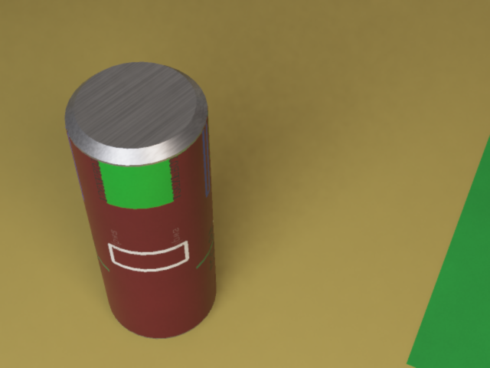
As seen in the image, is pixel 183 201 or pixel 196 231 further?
pixel 196 231

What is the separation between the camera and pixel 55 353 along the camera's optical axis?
381mm

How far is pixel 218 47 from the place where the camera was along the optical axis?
0.52 metres

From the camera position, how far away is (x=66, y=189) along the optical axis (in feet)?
1.46

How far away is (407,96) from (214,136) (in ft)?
0.40

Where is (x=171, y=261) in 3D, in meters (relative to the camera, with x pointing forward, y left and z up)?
(0.334, 0.031, -0.032)

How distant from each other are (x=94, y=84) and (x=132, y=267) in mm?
79

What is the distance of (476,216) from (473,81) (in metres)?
0.11

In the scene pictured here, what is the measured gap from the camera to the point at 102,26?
0.53 m

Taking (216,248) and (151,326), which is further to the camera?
(216,248)

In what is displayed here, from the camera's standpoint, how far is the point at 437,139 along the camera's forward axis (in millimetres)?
468

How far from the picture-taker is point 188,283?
35.3 centimetres

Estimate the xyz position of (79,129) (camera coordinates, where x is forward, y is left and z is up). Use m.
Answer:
(0.290, 0.059, 0.019)

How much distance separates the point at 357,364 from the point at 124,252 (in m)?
0.13

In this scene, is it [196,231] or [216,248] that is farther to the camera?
[216,248]

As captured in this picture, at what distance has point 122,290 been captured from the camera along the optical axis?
0.35 meters

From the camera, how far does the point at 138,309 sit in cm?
36.2

